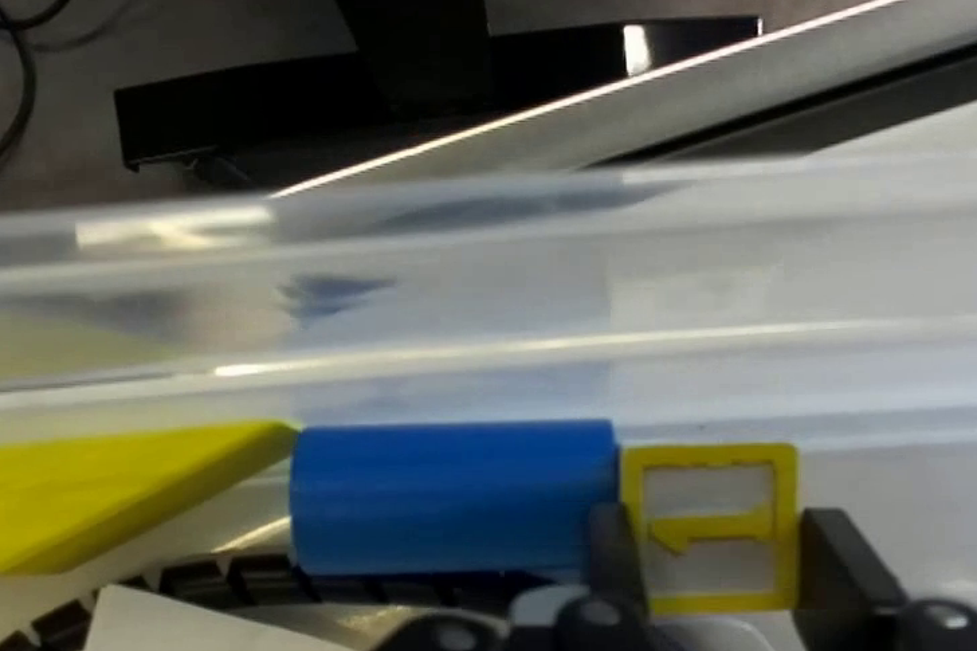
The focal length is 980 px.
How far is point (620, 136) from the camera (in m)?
0.260
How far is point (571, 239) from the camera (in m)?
0.209
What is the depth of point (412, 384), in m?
0.211
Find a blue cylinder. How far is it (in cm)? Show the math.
Position in the image: (446, 498)
Opposite edges: (290, 502), (616, 494)
Apparent size = sqrt((616 - 290)^2 + (502 - 494)^2) = 326 px
Real size: about 5.9 cm
Distance = focal length * real size / apparent size = 980 * 5.9 / 326 = 17.7 cm
